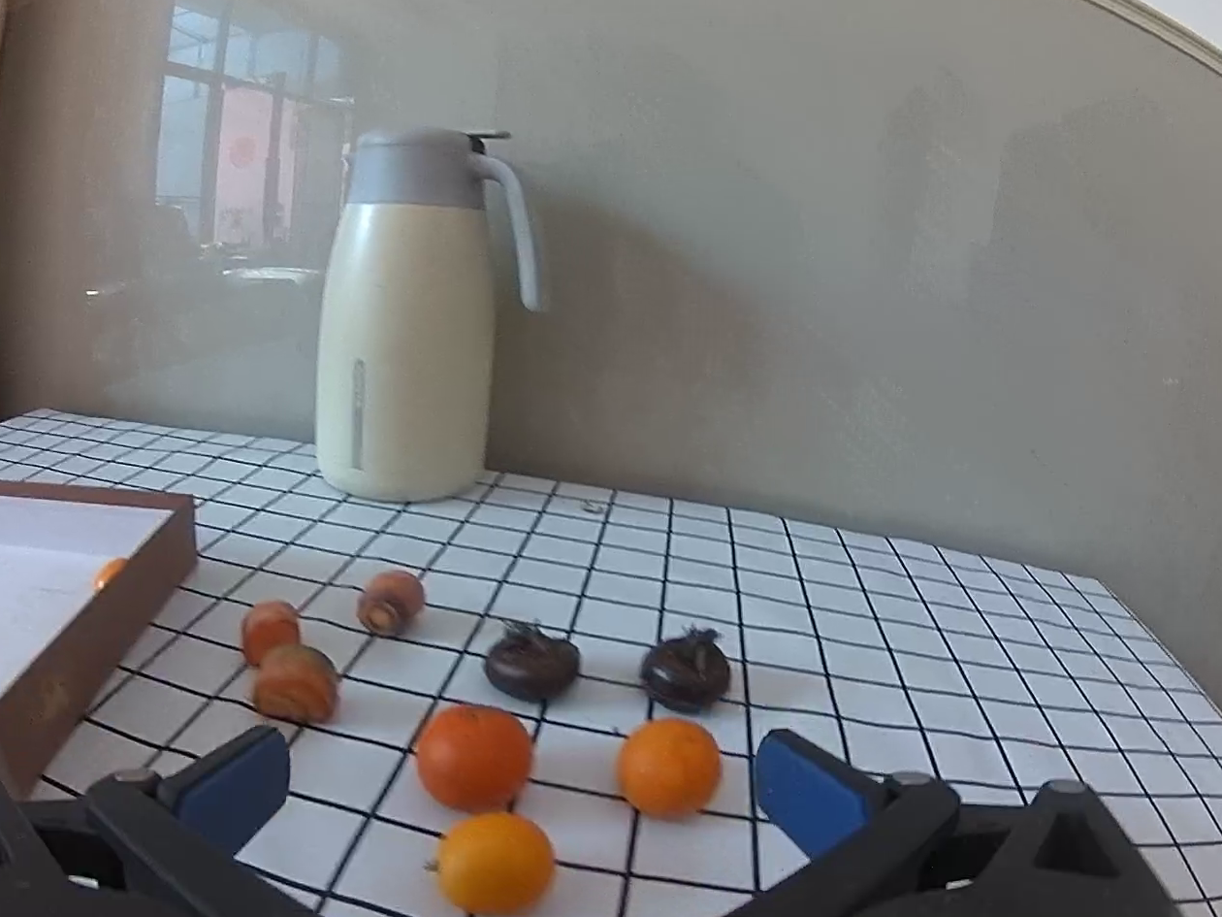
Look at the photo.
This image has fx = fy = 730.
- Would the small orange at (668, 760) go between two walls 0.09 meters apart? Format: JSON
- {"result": true}
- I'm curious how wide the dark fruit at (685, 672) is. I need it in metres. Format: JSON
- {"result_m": 0.040}
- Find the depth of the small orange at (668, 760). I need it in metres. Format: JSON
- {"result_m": 0.251}
